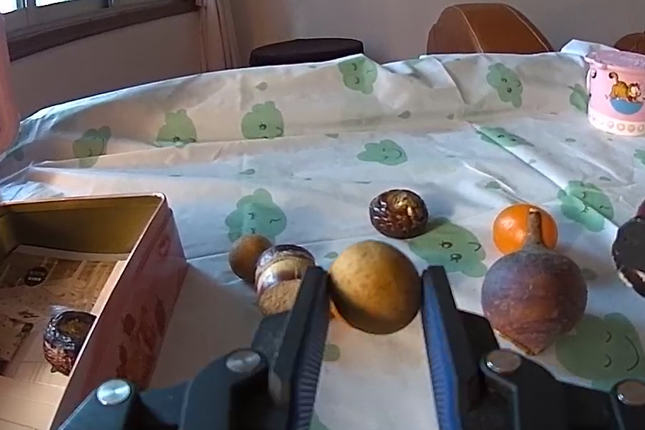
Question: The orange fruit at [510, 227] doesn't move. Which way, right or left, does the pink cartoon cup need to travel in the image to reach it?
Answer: left

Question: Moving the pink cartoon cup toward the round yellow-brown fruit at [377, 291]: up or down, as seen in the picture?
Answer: down

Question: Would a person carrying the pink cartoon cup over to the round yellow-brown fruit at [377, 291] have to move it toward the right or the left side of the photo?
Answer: left

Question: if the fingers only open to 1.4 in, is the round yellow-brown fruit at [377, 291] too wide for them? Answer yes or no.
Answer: no

